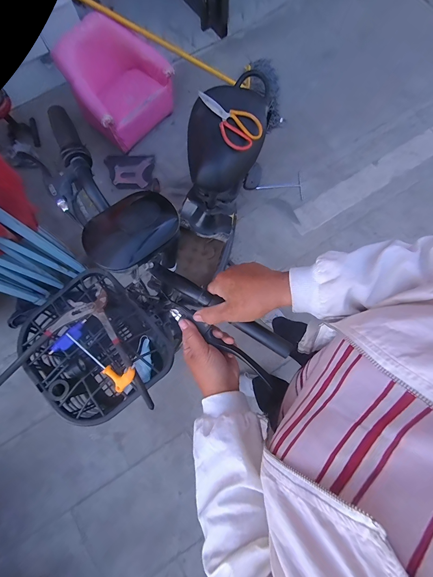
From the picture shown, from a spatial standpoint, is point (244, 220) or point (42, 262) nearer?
point (42, 262)

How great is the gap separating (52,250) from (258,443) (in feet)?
3.770

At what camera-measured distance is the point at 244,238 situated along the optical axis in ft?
5.088

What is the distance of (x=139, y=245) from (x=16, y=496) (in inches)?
59.67

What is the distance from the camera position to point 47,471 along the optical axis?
4.094 feet

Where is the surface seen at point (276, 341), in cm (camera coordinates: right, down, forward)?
(8.0, 7.0, 36.4)

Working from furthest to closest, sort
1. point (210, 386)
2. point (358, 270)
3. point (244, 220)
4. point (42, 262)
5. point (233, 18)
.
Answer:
point (233, 18), point (244, 220), point (42, 262), point (210, 386), point (358, 270)

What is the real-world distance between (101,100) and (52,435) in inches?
64.39

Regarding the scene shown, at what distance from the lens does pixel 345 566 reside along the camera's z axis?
0.164 meters

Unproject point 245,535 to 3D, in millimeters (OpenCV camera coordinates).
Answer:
(30, 257, 282)

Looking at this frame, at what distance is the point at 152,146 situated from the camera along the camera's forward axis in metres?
1.638

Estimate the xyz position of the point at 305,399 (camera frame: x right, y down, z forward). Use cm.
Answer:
(8.8, 11.0, 27.0)

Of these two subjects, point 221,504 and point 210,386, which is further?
point 210,386

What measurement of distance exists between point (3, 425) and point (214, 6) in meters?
2.436

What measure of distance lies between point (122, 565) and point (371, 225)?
2000mm

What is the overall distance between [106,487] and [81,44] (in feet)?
6.709

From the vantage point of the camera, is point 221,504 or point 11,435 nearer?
point 221,504

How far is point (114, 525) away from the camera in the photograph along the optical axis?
1.128 metres

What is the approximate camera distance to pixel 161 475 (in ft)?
3.552

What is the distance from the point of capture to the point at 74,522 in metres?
1.231

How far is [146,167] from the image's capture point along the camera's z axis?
1.609m

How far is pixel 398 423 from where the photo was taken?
192 mm

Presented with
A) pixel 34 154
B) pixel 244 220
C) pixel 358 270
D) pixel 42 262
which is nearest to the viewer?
pixel 358 270
